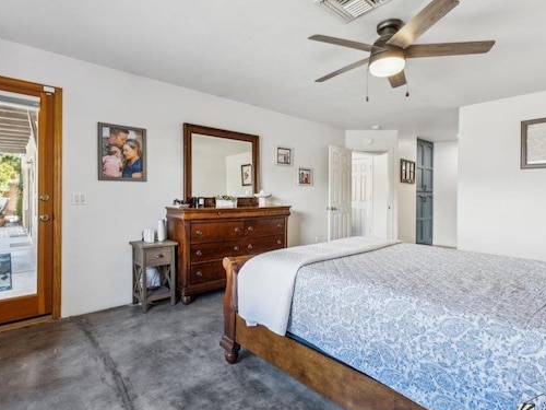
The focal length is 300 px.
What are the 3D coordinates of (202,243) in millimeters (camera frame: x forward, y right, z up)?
(3212, -777, -411)

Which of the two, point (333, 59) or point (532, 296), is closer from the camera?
point (532, 296)

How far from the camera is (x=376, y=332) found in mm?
1351

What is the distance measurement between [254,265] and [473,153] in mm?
3961

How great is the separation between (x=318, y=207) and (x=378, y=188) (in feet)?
5.62

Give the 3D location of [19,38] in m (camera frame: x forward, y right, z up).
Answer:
(2.34, -2.15, 1.41)

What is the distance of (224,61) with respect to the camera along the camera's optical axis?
2822 mm

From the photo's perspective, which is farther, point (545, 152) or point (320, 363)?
point (545, 152)

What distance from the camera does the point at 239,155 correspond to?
4082 millimetres

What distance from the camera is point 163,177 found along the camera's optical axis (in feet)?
11.1

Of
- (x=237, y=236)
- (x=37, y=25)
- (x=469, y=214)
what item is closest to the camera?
(x=37, y=25)

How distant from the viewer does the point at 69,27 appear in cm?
220

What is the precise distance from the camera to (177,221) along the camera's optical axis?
3190 millimetres

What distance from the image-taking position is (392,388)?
130 cm

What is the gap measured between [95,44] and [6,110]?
100 centimetres

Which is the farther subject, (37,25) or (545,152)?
(545,152)

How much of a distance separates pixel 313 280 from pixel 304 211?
11.3 feet

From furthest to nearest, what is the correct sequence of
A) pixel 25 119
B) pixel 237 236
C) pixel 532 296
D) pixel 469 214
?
pixel 469 214, pixel 237 236, pixel 25 119, pixel 532 296

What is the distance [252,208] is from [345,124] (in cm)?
268

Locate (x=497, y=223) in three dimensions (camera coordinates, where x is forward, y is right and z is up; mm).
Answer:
(4251, 3021, -242)

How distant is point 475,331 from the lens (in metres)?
1.13

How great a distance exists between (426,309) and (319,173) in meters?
4.18

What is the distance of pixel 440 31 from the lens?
7.78 feet
